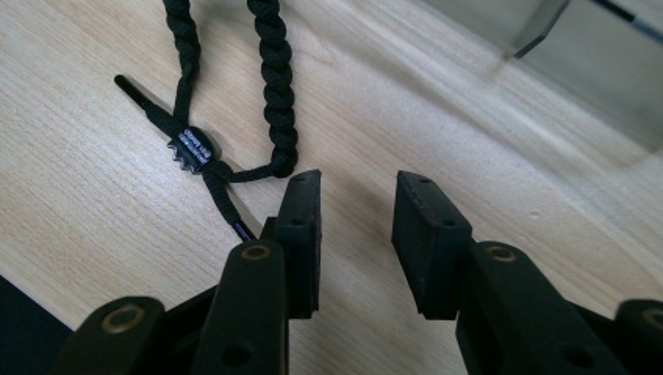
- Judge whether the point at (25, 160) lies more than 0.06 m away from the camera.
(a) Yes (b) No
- (a)
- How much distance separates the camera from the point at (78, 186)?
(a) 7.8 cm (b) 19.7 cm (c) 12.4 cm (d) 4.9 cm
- (c)
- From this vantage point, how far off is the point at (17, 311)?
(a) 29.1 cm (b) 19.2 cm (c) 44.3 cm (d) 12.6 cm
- (d)
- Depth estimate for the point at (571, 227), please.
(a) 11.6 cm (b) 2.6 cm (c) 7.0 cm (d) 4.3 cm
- (a)
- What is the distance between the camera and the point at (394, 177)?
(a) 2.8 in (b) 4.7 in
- (b)
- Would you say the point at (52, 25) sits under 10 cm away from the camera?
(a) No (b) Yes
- (a)
